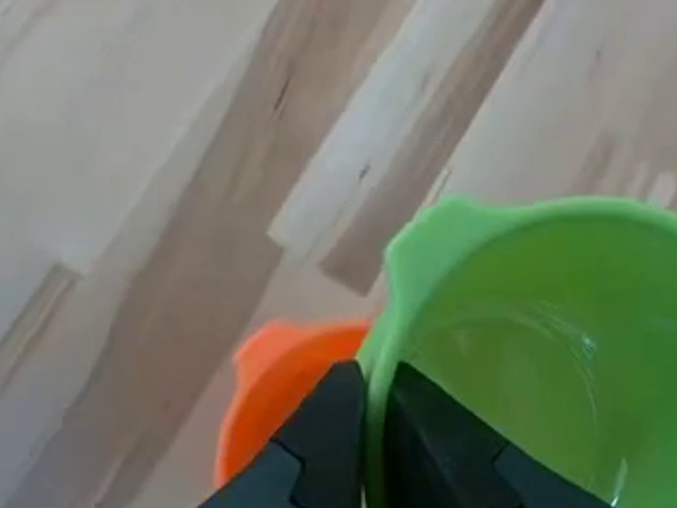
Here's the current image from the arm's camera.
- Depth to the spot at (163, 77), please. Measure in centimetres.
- Depth: 23.4 cm.
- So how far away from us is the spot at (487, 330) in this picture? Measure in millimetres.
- The spot at (487, 330) sits about 136 mm away.
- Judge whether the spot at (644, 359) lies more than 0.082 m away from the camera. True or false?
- true
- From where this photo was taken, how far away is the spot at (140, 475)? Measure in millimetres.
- Somewhere near 213 mm.
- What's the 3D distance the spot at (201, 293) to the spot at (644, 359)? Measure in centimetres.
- Roughly 14.7 cm in a straight line.
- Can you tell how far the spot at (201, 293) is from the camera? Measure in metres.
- About 0.225 m from the camera.
